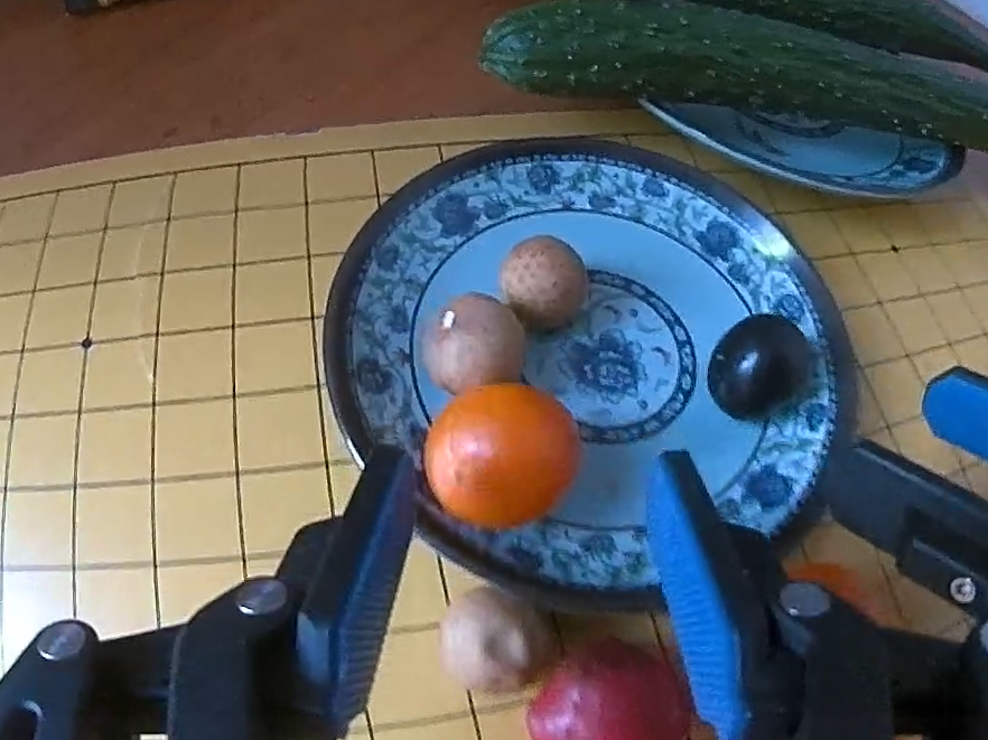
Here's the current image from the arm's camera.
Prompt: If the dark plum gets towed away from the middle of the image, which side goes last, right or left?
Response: left

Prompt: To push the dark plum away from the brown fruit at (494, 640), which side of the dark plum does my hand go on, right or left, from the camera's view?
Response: left

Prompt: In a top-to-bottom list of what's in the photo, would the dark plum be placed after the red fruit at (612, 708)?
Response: no

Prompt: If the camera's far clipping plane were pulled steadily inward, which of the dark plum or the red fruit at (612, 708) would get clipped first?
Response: the dark plum

